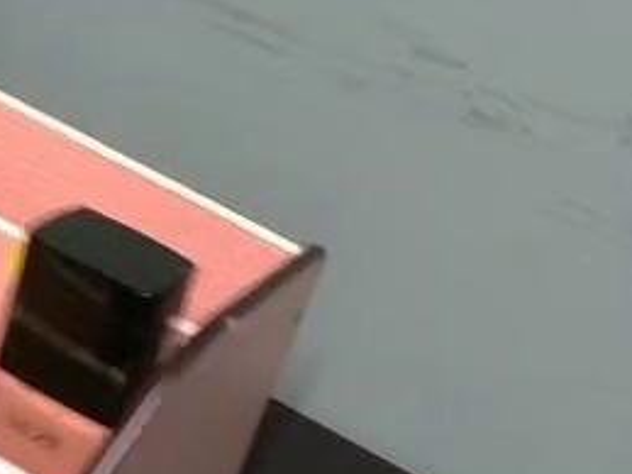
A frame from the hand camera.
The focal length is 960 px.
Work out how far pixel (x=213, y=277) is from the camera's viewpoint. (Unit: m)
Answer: 0.308 metres
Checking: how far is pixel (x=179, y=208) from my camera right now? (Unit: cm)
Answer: 30.7 centimetres
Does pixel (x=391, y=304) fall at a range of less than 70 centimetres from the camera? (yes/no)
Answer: Yes
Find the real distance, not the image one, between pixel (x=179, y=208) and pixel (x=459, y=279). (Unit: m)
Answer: 0.167 metres
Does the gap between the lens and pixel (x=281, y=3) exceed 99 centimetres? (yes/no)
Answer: No
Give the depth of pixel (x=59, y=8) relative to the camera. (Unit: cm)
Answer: 47.2 centimetres
